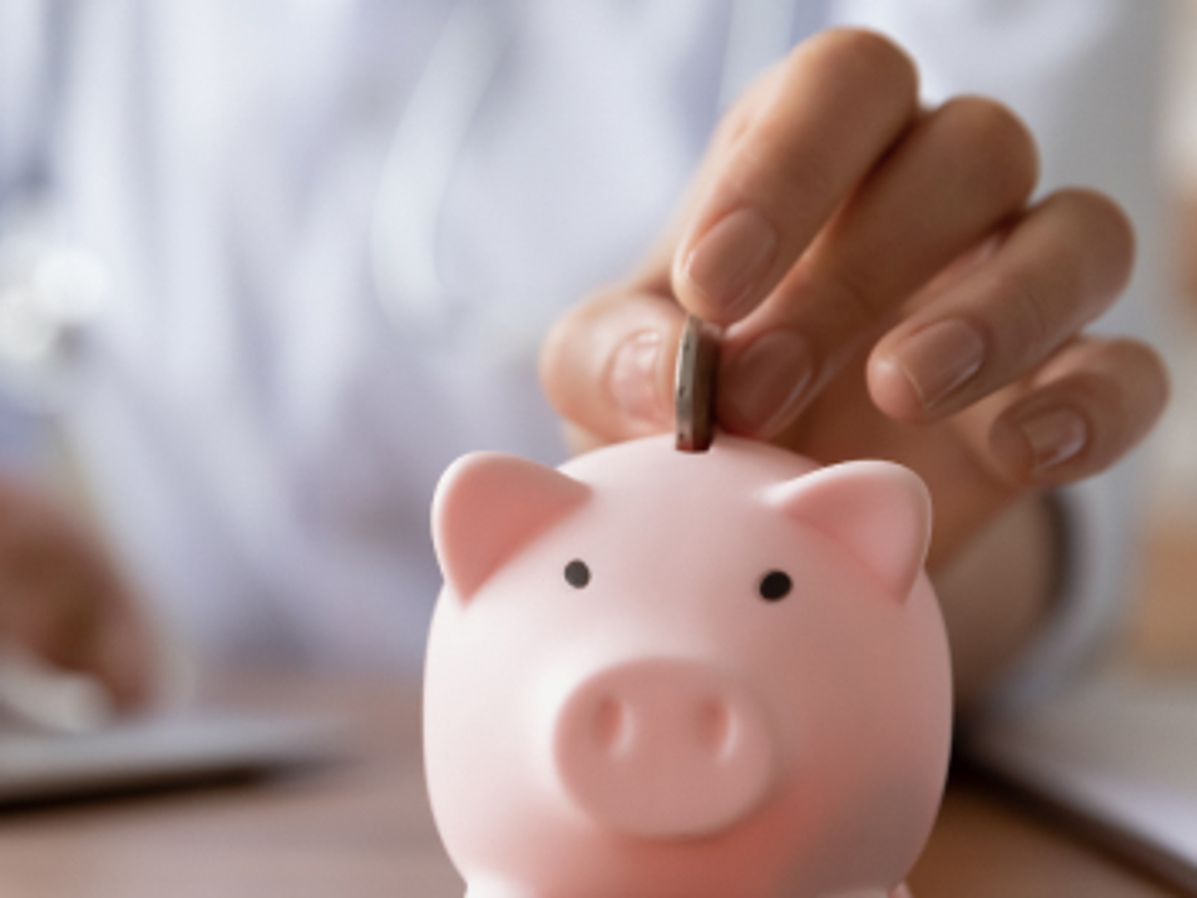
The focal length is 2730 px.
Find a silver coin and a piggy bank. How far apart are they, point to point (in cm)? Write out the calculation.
Silver coin: at (697, 381), depth: about 45.8 cm
Piggy bank: at (687, 714), depth: about 42.9 cm
Gap in the image plane: about 5.4 cm
Depth gap = 45.8 - 42.9 = 2.9 cm
Distance = sqrt(gap in the image plane^2 + depth gap^2) = sqrt(5.4^2 + 2.9^2) = 6.1 cm
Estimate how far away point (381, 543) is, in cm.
101.8
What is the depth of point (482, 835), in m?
0.45
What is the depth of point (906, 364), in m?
0.47
